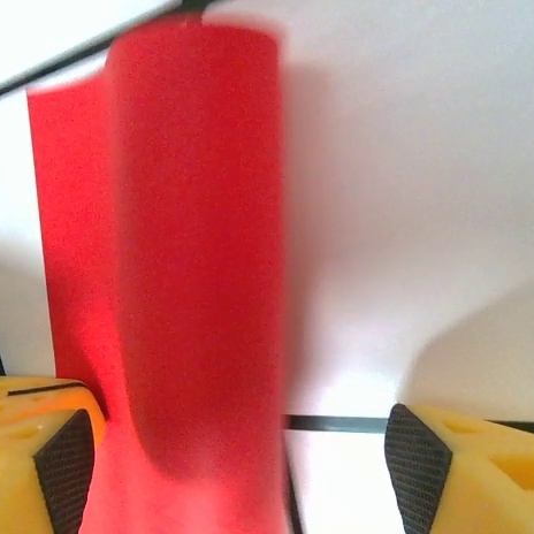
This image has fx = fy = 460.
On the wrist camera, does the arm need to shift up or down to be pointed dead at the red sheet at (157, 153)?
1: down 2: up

2

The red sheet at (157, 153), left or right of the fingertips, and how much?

16 millimetres left

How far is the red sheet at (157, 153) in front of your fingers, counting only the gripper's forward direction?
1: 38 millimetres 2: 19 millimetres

2

